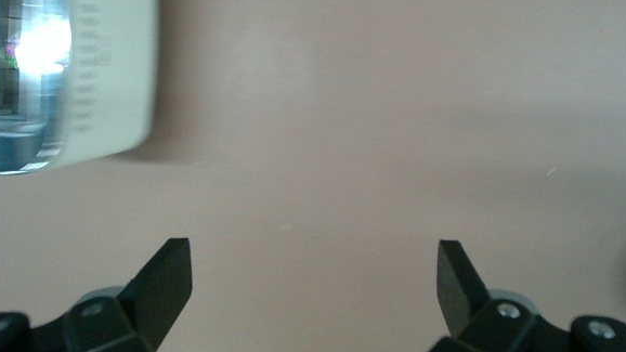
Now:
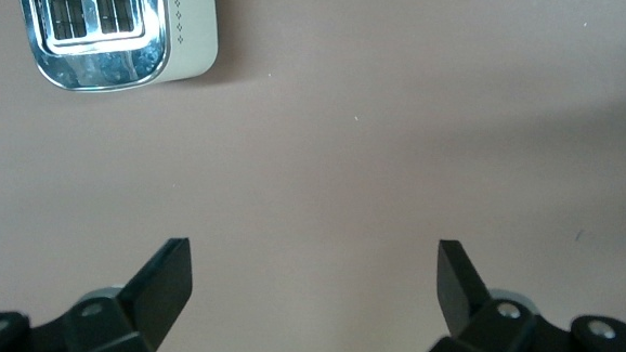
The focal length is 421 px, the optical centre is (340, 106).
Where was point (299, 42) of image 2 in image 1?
[239, 133]
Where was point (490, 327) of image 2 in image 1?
on the gripper
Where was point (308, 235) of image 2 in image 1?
[216, 342]
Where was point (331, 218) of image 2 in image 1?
[245, 328]
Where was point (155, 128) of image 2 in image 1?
[74, 196]
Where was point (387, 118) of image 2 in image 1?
[321, 231]
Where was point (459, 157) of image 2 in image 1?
[395, 288]
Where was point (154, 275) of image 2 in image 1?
on the gripper
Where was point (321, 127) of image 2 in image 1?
[248, 227]
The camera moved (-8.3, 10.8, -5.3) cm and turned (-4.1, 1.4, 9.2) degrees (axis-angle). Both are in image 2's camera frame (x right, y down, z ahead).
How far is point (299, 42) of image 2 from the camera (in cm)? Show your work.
Match in image 1: (239, 133)
Lens distortion: small
With the camera's turn undone = (239, 133) rotated by (4.1, -1.4, -9.2) degrees = (232, 120)
Disparity in y = 120 - 42 = 78 px
Pixels from centre = 120 - 106 = 14 px
Depth = (focal length * move down - pixels from centre * move ahead) / disparity = (421 * 10.8 - 14 * (-5.3)) / 78 = (4546.8 - (-74.2)) / 78 = 4621 / 78 = 59.2 cm
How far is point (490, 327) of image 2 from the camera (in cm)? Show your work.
Match in image 1: it moves with the camera, so can't triangulate
Estimated depth ≈ 9.8 cm
